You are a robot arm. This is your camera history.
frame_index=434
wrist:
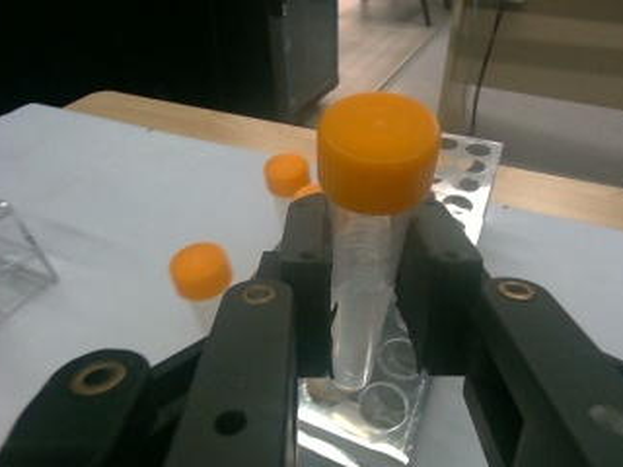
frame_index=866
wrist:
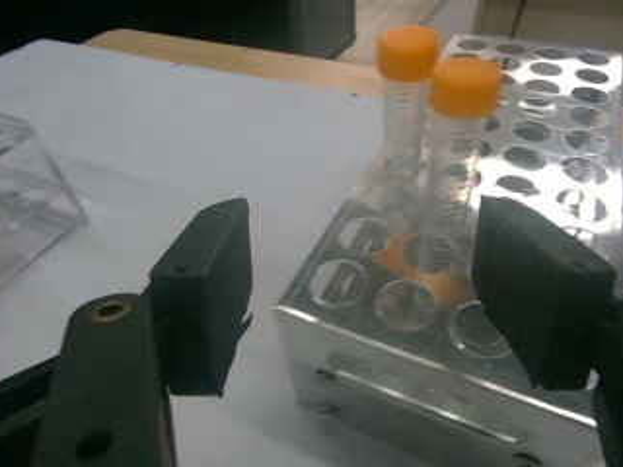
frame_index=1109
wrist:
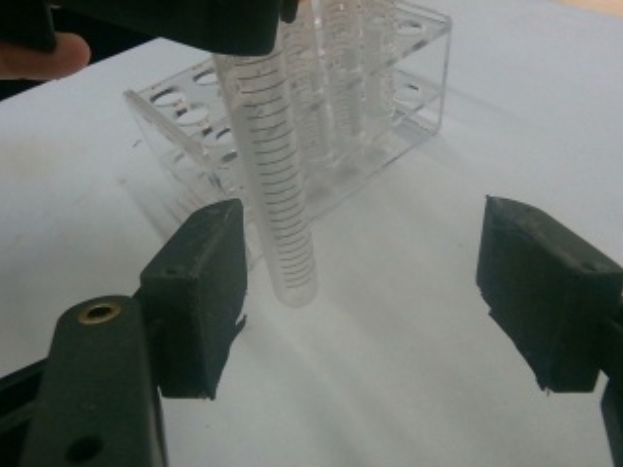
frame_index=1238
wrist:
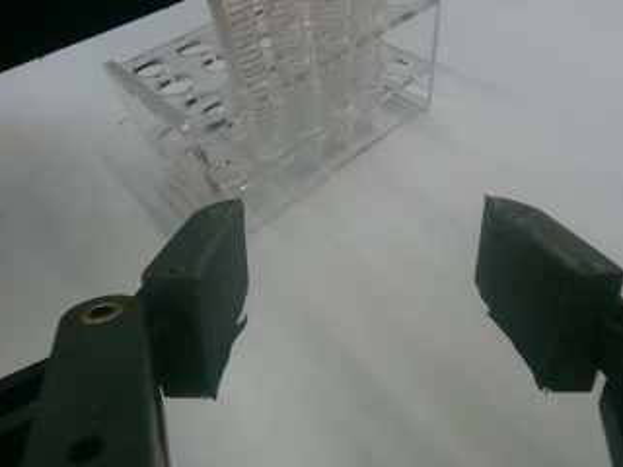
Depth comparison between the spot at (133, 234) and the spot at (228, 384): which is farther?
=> The spot at (133, 234)
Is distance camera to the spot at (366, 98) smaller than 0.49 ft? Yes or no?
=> No
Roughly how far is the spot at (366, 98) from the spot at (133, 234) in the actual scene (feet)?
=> 0.5 ft
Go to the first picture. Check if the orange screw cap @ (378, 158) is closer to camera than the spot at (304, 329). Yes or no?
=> Yes
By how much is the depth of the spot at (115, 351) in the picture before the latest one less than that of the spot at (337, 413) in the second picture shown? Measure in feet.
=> 0.4 ft
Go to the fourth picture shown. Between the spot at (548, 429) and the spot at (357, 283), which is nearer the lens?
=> The spot at (548, 429)
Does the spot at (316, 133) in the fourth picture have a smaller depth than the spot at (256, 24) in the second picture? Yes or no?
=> Yes
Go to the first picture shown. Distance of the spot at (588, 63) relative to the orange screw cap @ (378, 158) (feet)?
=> 5.0 ft
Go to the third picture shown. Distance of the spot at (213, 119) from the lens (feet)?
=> 0.6 ft
